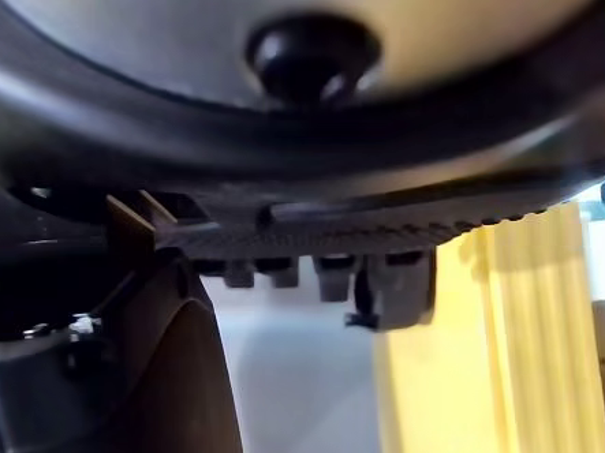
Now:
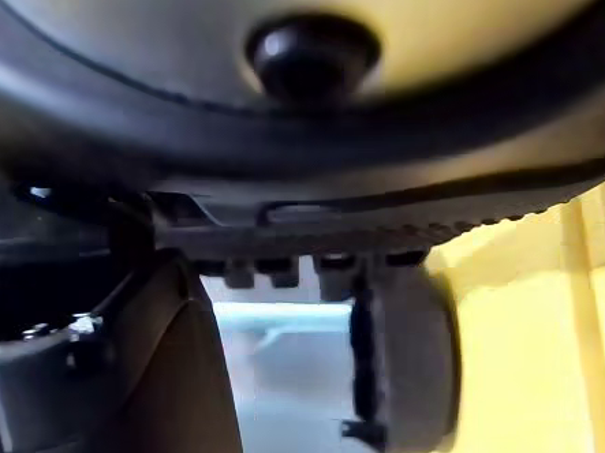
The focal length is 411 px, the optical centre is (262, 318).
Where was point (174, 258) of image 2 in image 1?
on the gripper
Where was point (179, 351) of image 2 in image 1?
on the gripper
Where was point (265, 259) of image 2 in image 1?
on the gripper
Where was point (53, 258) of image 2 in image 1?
on the gripper
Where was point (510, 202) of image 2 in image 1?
on the gripper
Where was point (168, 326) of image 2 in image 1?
on the gripper
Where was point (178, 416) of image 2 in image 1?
on the gripper
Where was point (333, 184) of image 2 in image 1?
on the gripper
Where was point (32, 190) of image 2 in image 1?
on the gripper
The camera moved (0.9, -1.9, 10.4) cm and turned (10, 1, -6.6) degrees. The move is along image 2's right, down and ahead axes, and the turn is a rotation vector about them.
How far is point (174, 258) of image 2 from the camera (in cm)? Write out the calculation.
Same point in image 1: it moves with the camera, so can't triangulate
Depth by eye ≈ 7.5 cm
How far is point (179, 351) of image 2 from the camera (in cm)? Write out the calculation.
Same point in image 1: it moves with the camera, so can't triangulate
Depth by eye ≈ 7.0 cm
